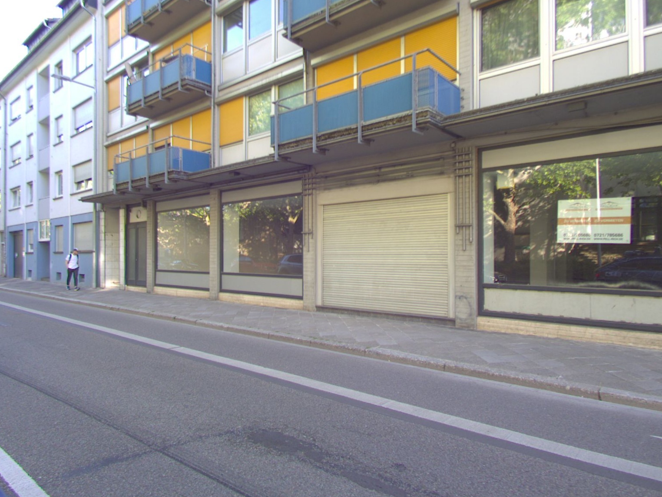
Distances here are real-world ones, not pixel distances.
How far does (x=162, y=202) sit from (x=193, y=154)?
3.60 metres

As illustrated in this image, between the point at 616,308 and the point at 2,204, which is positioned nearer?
the point at 616,308

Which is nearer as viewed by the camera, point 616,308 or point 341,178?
point 616,308

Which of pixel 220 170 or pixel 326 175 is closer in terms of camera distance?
pixel 326 175

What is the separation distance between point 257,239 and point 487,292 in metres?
13.2

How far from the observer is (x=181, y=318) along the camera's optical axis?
10358 mm

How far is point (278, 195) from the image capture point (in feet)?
38.3

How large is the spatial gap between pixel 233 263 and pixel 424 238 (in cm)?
689

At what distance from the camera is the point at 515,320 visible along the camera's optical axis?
310 inches

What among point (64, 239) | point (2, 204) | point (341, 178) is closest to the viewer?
point (341, 178)

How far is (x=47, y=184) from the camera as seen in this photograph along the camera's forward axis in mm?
24585

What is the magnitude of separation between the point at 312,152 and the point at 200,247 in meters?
9.58

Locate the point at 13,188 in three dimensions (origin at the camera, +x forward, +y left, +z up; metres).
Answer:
(27.00, 20.50, 3.73)

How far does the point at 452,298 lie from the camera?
28.2 feet

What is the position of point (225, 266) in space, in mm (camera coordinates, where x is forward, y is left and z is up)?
(13407, 3318, -539)

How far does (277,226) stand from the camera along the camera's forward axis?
68.0 feet

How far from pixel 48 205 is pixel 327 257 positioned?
20.0 meters

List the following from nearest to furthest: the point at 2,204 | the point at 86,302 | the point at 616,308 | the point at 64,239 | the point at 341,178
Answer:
1. the point at 616,308
2. the point at 341,178
3. the point at 86,302
4. the point at 64,239
5. the point at 2,204

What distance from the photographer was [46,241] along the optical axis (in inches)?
914

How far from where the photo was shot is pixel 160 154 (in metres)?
12.7

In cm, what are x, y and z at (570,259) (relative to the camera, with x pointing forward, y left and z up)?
(1443, -773, -35)

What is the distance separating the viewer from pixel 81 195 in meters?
19.9

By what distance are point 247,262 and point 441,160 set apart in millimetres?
12301
